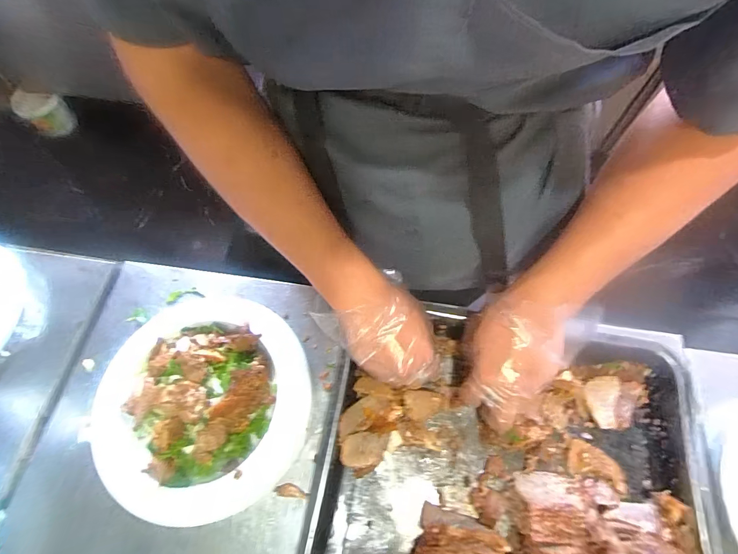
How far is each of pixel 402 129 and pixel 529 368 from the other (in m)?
0.257

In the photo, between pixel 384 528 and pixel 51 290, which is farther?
pixel 51 290

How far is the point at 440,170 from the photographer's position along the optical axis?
0.315 metres

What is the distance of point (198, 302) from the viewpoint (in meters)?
0.529

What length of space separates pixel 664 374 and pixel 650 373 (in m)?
0.015

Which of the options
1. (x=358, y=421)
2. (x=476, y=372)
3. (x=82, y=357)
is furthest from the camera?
(x=82, y=357)

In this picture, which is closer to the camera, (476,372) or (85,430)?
(476,372)

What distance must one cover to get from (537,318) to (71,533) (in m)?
0.548

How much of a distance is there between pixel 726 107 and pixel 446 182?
0.178 metres

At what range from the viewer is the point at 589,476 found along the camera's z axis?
418 mm

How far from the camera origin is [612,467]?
41.7 cm

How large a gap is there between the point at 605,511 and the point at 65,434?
24.62 inches

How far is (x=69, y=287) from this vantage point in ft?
1.740

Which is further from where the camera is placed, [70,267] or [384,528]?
[70,267]

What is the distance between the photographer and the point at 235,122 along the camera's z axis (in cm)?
30.3

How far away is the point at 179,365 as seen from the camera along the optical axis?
0.428 m

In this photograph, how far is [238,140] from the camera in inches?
12.08

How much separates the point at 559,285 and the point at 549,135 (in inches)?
5.08

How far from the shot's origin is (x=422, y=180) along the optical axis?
0.325m

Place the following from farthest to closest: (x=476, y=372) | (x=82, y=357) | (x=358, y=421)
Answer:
(x=82, y=357) → (x=358, y=421) → (x=476, y=372)

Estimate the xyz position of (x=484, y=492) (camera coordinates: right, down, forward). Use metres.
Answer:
(0.128, 0.238, 0.412)

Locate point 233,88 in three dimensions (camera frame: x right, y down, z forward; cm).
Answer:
(-11.0, -15.2, 29.7)

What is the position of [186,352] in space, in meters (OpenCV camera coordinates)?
(-0.210, 0.086, 0.428)
